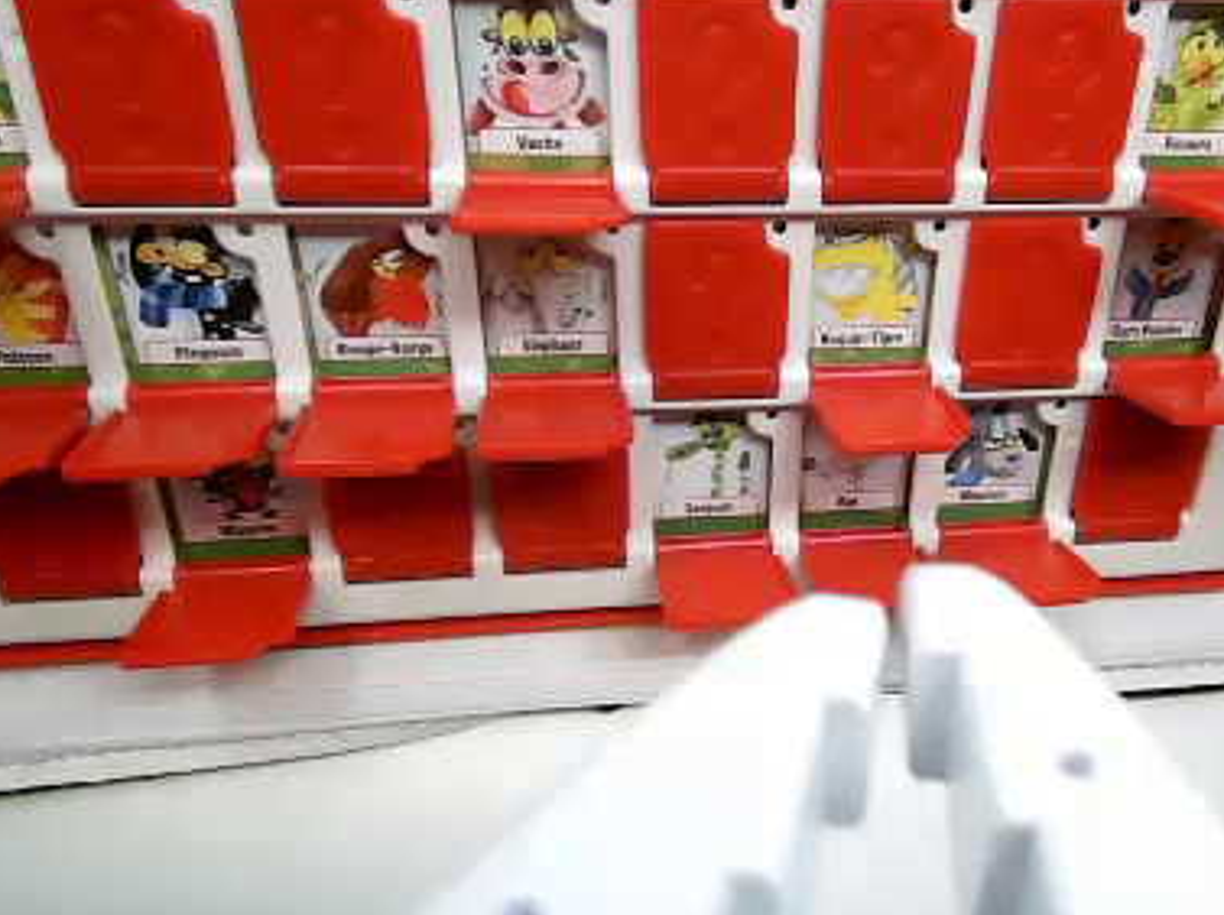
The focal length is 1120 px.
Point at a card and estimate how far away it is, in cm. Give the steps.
Location: (1215, 85)
Opposite edges: (1215, 8), (1215, 167)
Size in pixels = 167 − 8 = 159 px
Actual size ≈ 3.0 cm
Distance = focal length × actual size ÷ size in pixels = 1120 × 3.0 ÷ 159 = 21.1 cm
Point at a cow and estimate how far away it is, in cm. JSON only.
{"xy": [540, 76], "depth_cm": 19.4}
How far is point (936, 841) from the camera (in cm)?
27.6
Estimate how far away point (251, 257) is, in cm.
19.9
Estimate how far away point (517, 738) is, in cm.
25.5
